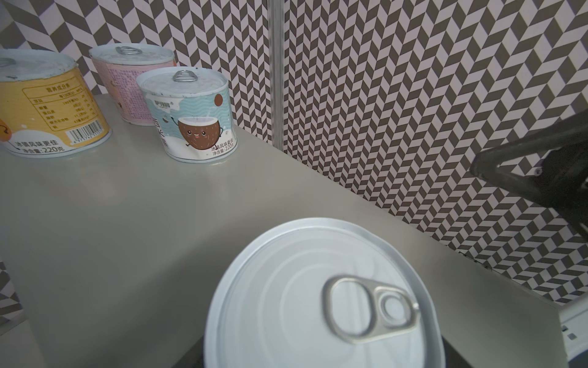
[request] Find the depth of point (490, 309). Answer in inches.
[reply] I'd estimate 5.6 in.
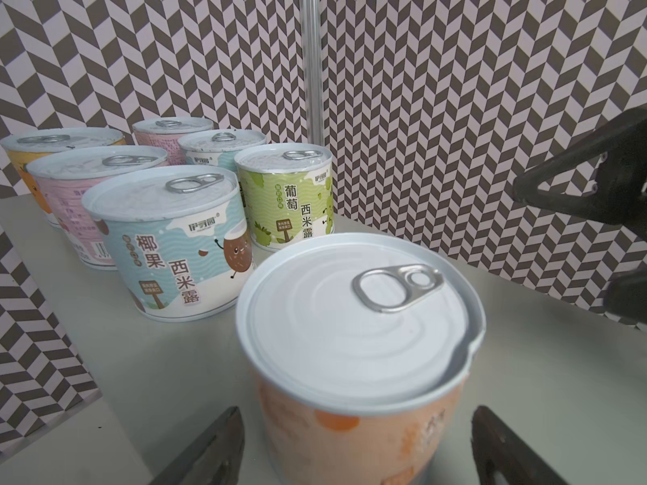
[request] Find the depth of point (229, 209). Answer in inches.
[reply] I'd estimate 6.2 in.
